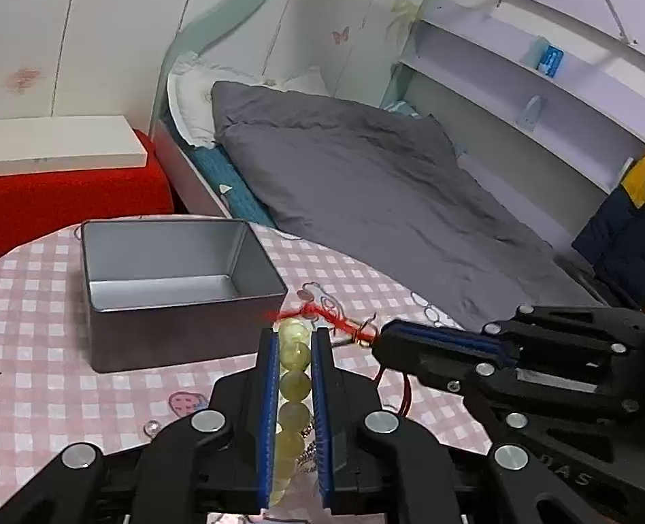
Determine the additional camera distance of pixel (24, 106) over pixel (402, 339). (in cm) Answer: Pixel (24, 106) is farther by 87.5 cm.
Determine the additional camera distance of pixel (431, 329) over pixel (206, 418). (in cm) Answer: Pixel (431, 329) is farther by 9.7 cm.
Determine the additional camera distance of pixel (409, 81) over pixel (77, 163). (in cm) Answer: Pixel (409, 81) is farther by 95.4 cm.
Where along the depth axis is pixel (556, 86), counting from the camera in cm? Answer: I'd say 138.3 cm.
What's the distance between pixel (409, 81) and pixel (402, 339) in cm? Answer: That's roughly 207.5 cm.
